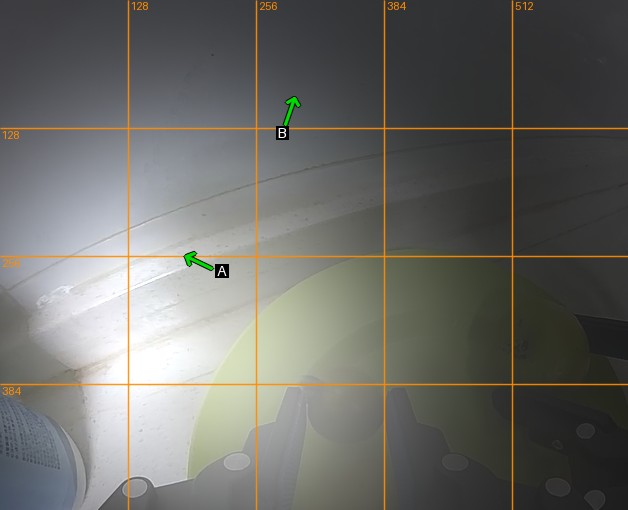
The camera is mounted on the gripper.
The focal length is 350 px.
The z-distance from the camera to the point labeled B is 4.8 inches.
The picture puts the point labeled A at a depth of 5.7 inches.
